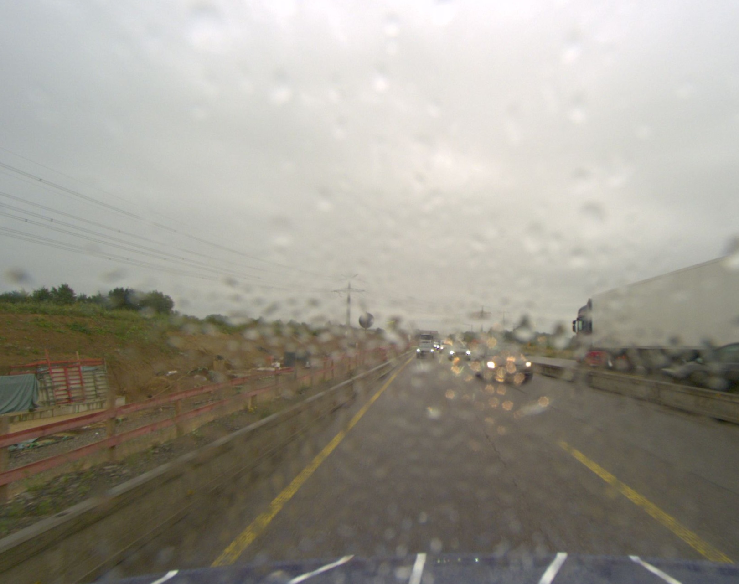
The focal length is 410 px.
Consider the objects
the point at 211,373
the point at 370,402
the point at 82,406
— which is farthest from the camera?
the point at 211,373

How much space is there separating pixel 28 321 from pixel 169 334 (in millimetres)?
15756

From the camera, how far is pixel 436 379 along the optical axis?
680 inches

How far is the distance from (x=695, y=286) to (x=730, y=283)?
166 centimetres

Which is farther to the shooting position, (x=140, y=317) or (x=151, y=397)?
(x=140, y=317)

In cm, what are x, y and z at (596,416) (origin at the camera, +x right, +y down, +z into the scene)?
(485, 261, 800)

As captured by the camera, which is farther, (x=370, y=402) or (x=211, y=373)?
(x=211, y=373)

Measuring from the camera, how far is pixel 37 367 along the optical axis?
116ft

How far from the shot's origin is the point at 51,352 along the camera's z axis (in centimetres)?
3871

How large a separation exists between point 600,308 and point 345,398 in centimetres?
1632

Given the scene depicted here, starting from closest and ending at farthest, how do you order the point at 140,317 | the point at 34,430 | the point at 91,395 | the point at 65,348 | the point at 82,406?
1. the point at 34,430
2. the point at 82,406
3. the point at 91,395
4. the point at 65,348
5. the point at 140,317

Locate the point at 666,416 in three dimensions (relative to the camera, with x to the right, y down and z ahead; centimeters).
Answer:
(625, 257, 768)

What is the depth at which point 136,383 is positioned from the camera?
1660 inches

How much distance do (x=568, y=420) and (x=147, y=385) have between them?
141 feet

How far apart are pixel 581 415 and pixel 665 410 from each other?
188 centimetres

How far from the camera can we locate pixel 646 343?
1573 cm

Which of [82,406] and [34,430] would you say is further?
[82,406]

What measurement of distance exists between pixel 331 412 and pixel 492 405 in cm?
400

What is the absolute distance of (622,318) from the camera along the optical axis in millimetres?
17939

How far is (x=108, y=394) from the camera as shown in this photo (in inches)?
1514

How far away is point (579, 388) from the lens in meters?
12.7

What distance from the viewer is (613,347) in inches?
732

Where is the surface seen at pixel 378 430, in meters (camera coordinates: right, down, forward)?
(0.23, 2.69, 7.82)
